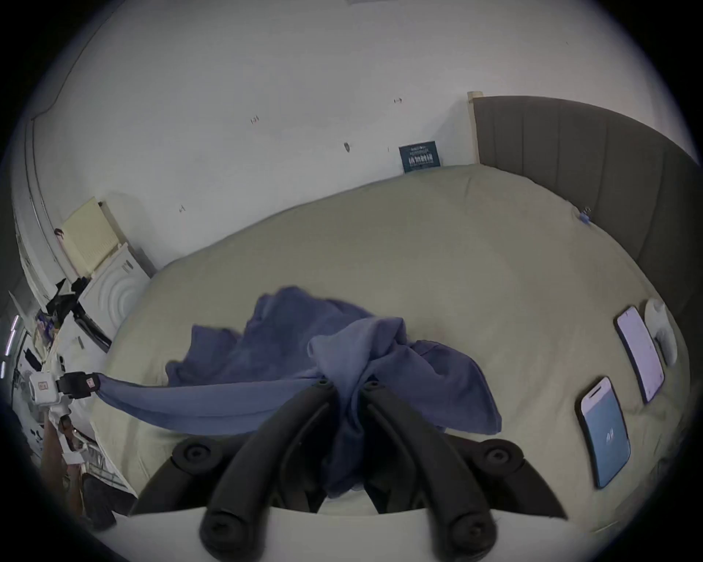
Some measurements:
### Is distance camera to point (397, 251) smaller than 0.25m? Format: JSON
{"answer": false}

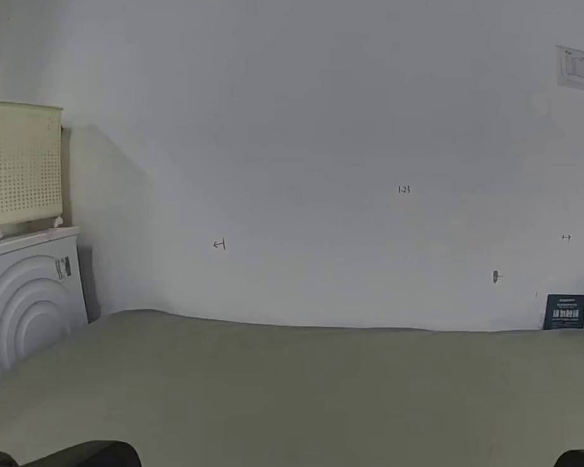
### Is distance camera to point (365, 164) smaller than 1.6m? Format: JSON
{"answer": true}

